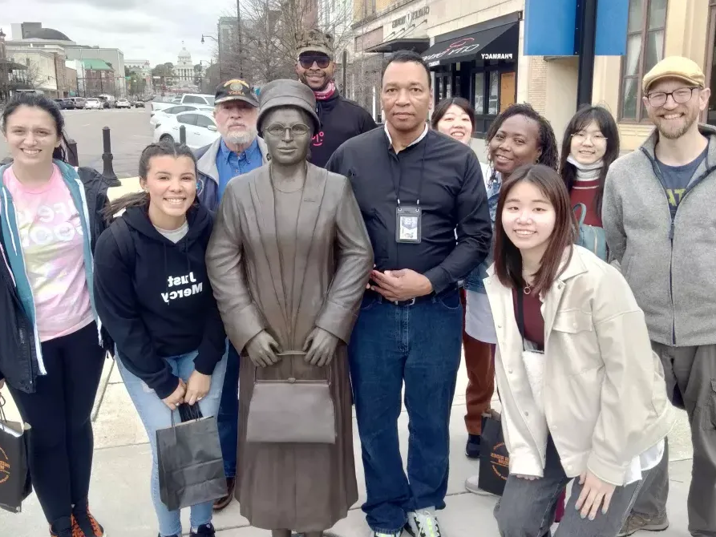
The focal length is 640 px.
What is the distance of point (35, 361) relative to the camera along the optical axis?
98.0 inches

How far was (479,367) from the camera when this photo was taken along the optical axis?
3532 mm

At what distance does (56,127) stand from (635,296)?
2.44m

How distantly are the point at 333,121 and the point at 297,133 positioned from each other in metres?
1.72

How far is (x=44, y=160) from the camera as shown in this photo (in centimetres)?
251

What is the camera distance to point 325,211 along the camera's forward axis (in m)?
2.36

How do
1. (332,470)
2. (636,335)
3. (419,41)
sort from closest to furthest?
1. (636,335)
2. (332,470)
3. (419,41)

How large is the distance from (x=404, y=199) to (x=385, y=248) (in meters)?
0.22

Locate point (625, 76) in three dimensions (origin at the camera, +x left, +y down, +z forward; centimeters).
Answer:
(-551, -395, 1321)

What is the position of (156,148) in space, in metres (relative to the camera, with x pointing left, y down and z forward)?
(0.77, -0.46, 2.44)

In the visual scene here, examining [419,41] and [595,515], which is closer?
[595,515]

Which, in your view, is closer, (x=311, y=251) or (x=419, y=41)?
(x=311, y=251)

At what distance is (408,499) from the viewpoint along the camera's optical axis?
288 centimetres

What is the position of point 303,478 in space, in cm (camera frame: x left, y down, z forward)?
(21, 80, 244)

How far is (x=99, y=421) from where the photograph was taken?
4130 mm

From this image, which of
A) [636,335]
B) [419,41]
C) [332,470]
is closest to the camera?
[636,335]

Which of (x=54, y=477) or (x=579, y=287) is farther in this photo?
(x=54, y=477)

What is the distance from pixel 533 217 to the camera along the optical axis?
6.97 ft

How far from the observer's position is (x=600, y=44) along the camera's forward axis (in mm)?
3168

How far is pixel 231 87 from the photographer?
11.3ft

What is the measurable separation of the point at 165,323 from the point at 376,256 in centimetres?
87

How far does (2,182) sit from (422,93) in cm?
168

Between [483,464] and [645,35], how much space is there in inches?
474
